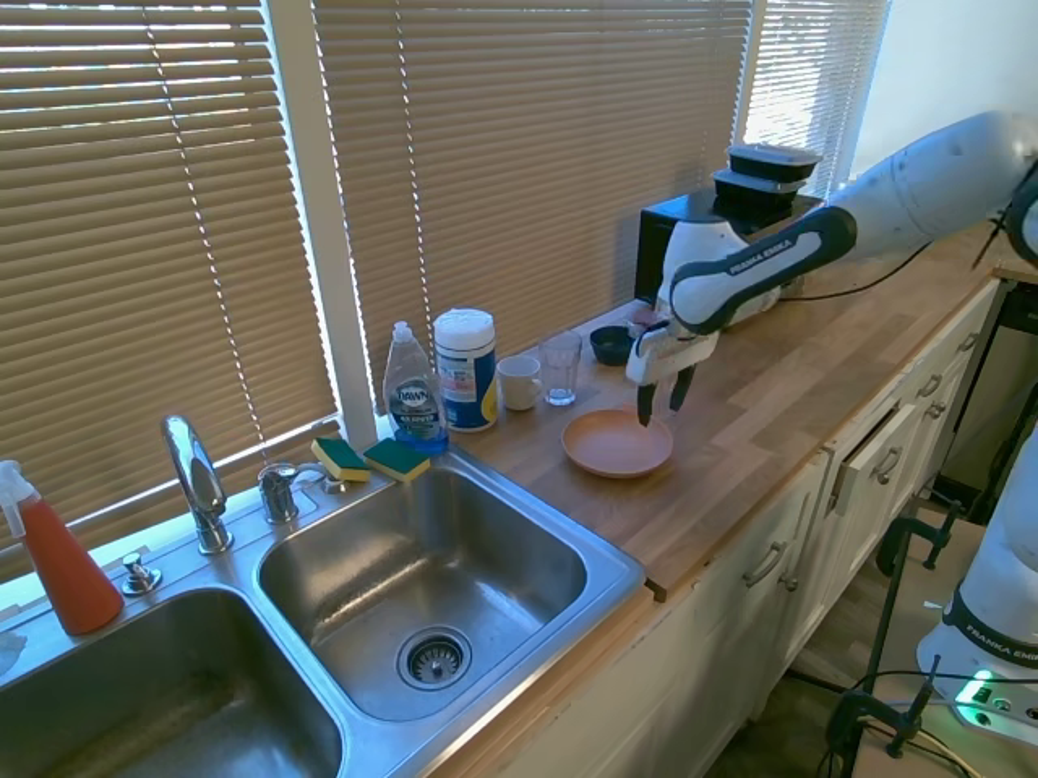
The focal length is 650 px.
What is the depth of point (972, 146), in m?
0.645
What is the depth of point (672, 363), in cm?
104.6
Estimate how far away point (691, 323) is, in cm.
86.8
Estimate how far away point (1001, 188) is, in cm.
64.5
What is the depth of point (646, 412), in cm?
107.8
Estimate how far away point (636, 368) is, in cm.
100.3
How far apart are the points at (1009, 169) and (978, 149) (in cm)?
3.4
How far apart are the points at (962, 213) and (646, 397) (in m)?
0.502
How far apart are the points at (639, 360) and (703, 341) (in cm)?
15.5
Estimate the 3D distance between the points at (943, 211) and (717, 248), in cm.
29.7
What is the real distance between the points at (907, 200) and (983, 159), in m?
0.076
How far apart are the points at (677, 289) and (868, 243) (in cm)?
23.1
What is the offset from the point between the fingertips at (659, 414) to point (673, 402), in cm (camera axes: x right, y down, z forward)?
3.0, -1.9, 1.9
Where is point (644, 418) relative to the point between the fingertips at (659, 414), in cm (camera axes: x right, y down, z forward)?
-3.3, 0.7, -3.9
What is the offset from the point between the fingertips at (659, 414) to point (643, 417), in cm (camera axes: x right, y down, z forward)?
-3.5, 0.4, -3.8
